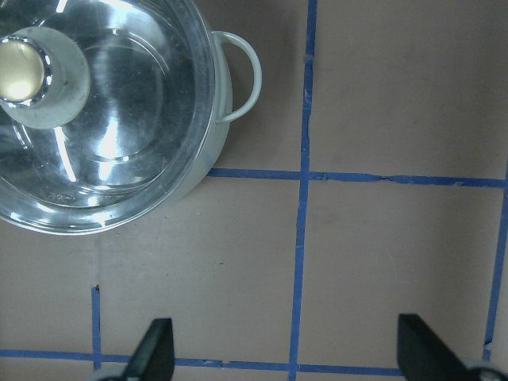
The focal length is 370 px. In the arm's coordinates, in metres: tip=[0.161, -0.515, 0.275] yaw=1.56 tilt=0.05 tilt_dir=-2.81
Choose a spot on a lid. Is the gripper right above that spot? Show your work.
Lid: pixel (108, 79)
Where the gripper would land: (270, 225)
Offset right in the picture ~ -0.165 m
Offset up in the picture ~ 0.162 m
Picture right, in the arm's axes = (cos(yaw), sin(yaw)) = (cos(1.56), sin(1.56)) = (0.011, 1.000)
Picture up, in the arm's axes = (-sin(yaw), cos(yaw)) = (-1.000, 0.011)
Move = offset right * picture right + offset up * picture up = -0.165 * (0.011, 1.000) + 0.162 * (-1.000, 0.011) = (-0.164, -0.163) m
Goal = tip + move = (0.161, -0.515) + (-0.164, -0.163) = (-0.003, -0.678) m
Distance to move = sqrt((-0.164)**2 + (-0.163)**2) = 0.231 m
Lined up (within 0.02 m)? 0.231 >= 0.02, so no
